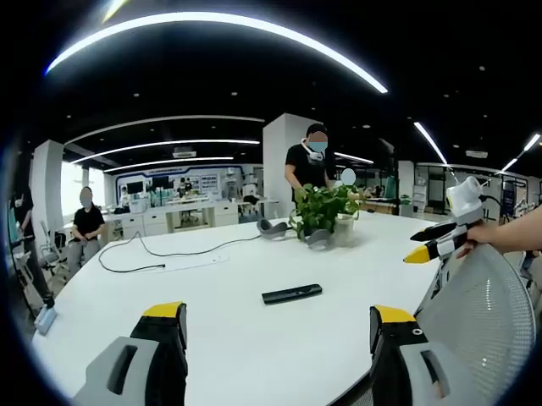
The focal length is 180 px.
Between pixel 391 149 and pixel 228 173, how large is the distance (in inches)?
191.51

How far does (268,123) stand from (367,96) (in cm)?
218.4

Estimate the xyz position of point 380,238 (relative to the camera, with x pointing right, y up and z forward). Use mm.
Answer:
(517, -99, 820)

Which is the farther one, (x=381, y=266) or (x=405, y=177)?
(x=405, y=177)

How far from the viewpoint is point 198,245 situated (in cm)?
78.7

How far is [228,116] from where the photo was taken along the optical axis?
307.6 cm

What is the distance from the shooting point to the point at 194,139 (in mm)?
4071

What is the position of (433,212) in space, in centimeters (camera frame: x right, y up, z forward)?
(479.3, 19.7, 411.2)

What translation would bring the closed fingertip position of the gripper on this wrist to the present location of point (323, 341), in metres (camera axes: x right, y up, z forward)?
(0.080, -0.167, 0.134)

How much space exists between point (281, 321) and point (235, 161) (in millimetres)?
5903

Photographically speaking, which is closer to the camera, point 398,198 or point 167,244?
point 167,244

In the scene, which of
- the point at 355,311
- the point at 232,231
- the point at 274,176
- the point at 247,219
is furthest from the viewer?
the point at 274,176

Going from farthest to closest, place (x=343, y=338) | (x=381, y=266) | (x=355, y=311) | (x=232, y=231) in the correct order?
(x=232, y=231), (x=381, y=266), (x=355, y=311), (x=343, y=338)

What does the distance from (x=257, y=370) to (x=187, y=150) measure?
232.86 inches

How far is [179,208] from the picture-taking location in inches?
98.24

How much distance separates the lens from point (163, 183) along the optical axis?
4.350 metres

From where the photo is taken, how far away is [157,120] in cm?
251.6

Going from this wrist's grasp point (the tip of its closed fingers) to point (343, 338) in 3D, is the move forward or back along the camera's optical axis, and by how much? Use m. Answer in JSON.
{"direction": "forward", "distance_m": 0.133}

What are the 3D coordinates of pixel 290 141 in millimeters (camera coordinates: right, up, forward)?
(175, 1425, 3085)

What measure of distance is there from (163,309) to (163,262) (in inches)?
25.28

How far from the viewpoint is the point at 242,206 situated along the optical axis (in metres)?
3.009

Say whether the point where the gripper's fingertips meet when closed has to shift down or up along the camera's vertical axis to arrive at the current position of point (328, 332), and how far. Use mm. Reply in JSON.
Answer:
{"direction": "down", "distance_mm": 163}

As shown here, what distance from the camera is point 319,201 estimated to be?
2.560ft

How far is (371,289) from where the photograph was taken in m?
0.404

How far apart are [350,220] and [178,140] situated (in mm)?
4820

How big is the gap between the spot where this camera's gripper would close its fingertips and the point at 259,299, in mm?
314
